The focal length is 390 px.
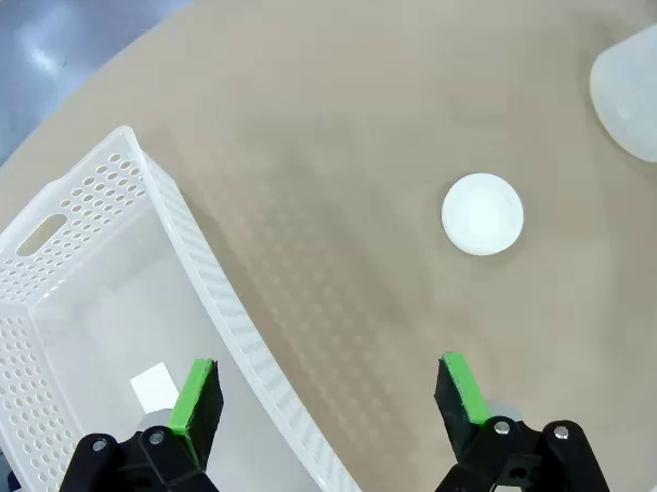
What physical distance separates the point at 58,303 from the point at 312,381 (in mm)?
220

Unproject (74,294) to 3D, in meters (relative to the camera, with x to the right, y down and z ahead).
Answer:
(-0.209, 0.039, 0.273)

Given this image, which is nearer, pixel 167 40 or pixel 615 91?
pixel 615 91

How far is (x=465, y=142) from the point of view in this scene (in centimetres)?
26.0

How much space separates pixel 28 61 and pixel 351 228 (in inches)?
87.00

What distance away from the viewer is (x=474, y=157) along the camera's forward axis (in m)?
0.26

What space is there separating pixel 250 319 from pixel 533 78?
0.28 meters

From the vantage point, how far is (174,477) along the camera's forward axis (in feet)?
0.25

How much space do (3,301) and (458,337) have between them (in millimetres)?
346

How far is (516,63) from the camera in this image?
26.6 cm

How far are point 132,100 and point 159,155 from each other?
68 millimetres

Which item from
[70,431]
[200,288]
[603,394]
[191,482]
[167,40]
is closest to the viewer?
[191,482]

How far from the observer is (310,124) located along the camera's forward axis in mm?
273

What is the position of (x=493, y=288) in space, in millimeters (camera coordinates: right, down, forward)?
(108, 27, 242)

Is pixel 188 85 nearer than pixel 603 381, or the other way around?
pixel 603 381

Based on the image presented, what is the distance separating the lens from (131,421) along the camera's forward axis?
0.838 feet

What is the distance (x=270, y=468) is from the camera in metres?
0.24

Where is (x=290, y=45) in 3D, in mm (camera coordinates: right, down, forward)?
(-31, -161, 286)

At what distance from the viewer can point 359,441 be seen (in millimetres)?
236

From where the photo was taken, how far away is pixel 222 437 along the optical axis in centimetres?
24.5

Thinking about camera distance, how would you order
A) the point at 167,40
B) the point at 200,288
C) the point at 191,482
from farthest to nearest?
the point at 167,40 → the point at 200,288 → the point at 191,482

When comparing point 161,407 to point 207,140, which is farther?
point 207,140

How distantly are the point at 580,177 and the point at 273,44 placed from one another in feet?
0.86
